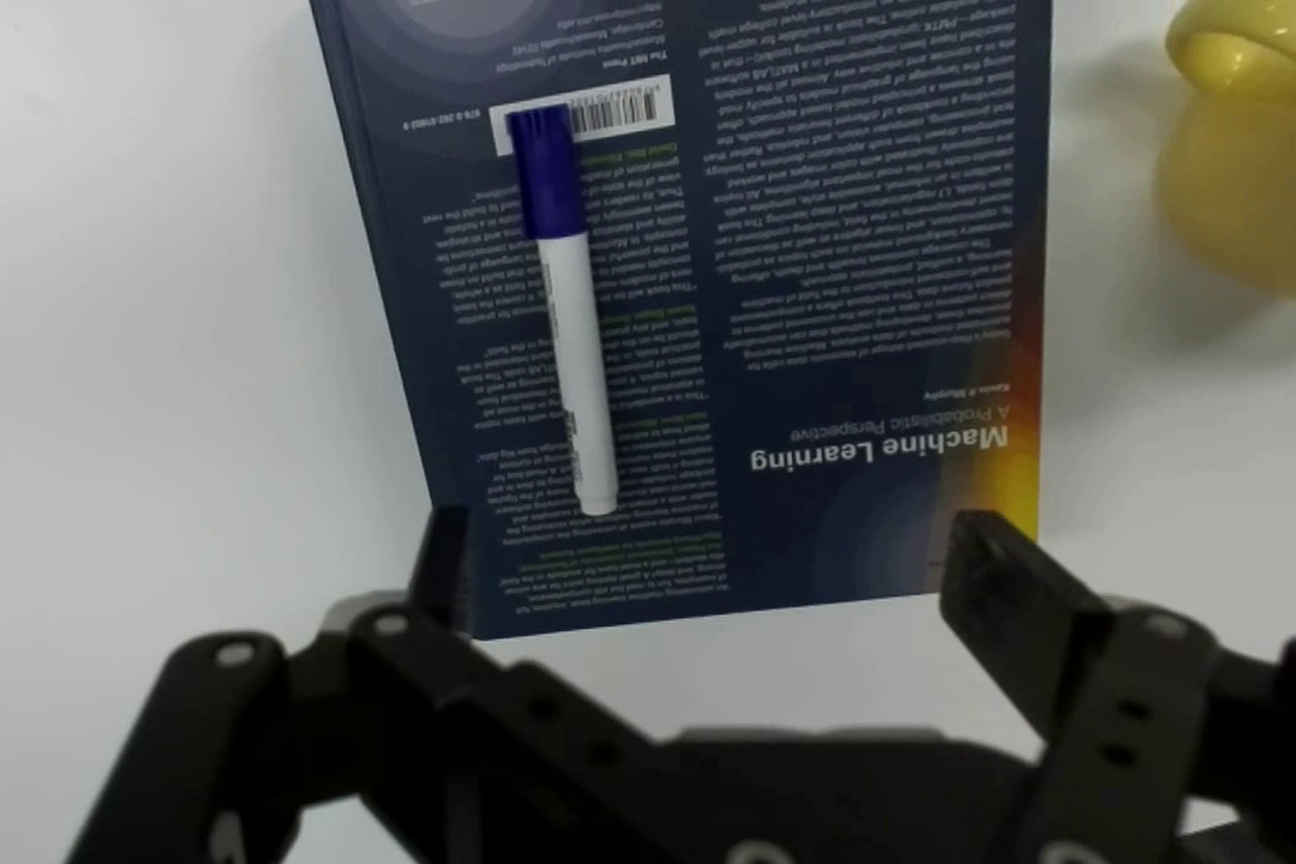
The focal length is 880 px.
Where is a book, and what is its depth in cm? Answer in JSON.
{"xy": [809, 133], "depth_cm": 26.4}
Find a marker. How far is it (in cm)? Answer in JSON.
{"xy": [537, 127], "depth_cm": 25.9}
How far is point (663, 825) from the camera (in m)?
0.073
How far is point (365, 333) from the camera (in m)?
0.342
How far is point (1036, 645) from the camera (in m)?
0.131
